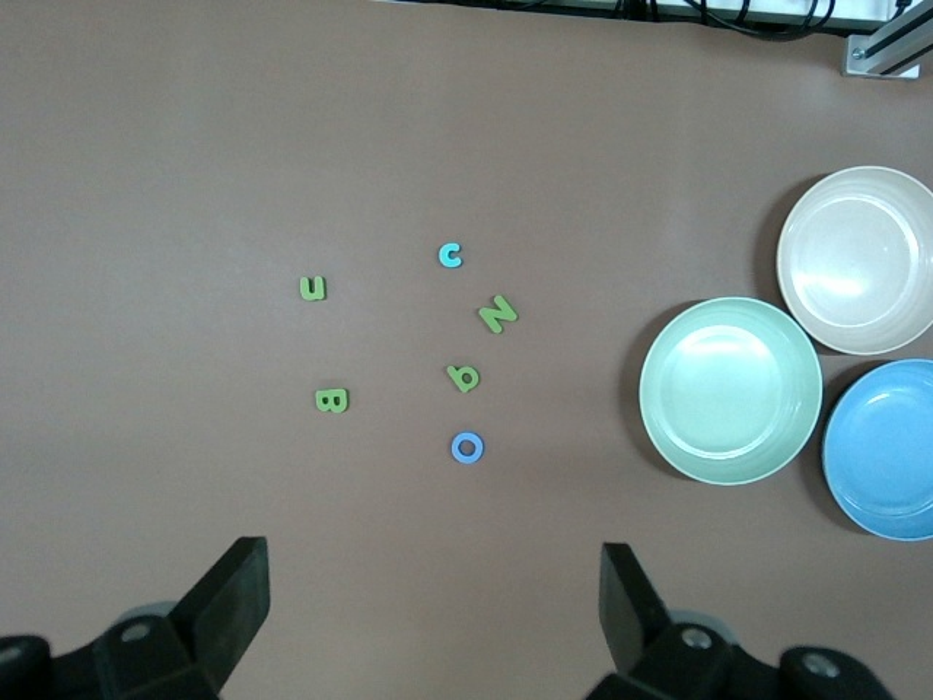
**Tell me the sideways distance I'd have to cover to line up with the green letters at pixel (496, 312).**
1.4 inches to the right

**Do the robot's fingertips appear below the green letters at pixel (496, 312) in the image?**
yes

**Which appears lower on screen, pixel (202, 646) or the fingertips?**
pixel (202, 646)

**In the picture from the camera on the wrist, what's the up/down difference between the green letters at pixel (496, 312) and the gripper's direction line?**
2.7 inches up

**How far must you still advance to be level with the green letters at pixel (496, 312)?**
17.1 inches

